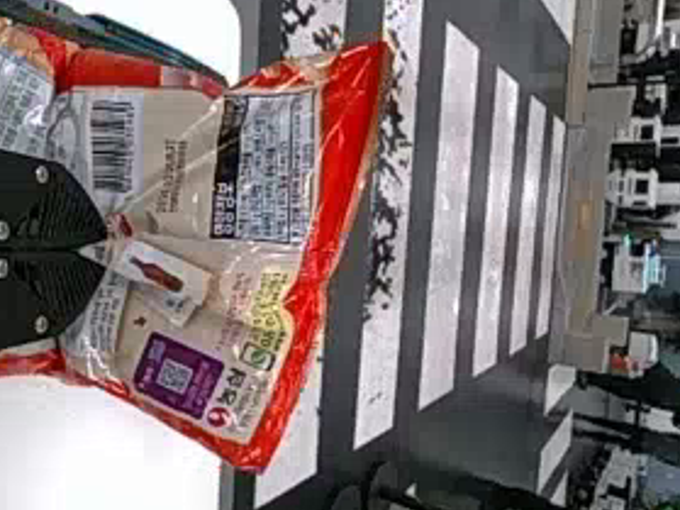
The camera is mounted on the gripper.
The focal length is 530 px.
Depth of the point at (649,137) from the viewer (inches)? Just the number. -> 315.2
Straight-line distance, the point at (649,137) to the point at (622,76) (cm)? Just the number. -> 198.2
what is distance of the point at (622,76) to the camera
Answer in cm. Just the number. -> 642.3
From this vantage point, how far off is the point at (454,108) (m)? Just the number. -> 3.265
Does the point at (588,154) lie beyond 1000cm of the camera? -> no
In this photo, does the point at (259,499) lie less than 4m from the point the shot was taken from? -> yes
